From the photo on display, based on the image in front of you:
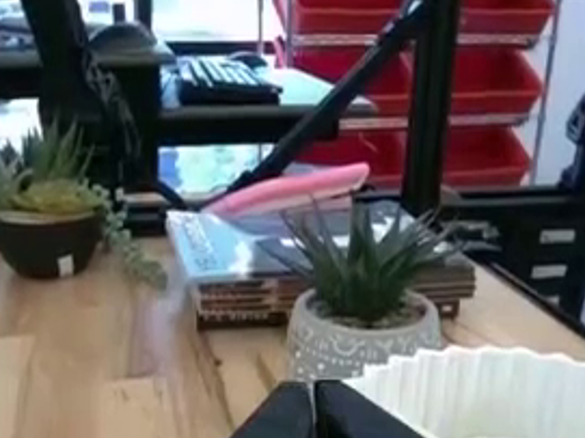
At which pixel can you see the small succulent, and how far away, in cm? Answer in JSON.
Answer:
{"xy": [363, 296], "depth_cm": 43.3}

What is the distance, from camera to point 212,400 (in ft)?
1.61

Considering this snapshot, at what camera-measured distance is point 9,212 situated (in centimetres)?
68.6

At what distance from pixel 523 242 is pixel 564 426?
2.354 feet

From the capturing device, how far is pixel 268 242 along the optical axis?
692 millimetres

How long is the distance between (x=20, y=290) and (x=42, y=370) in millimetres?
179

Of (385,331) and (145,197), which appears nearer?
(385,331)

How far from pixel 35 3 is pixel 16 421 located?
1.143 ft

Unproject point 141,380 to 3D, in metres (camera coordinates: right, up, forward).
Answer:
(-0.114, -0.122, 0.512)

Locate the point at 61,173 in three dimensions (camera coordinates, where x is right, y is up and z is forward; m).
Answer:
(-0.234, 0.045, 0.702)

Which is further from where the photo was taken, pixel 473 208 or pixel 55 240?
pixel 473 208

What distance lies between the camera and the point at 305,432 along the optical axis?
0.08 meters

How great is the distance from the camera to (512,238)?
94.9cm

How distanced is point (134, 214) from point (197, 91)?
40.8cm

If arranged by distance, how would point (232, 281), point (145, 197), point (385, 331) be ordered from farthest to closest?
1. point (145, 197)
2. point (232, 281)
3. point (385, 331)

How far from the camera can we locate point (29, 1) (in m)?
0.59

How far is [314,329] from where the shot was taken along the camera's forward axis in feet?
1.43

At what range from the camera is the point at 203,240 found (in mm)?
699
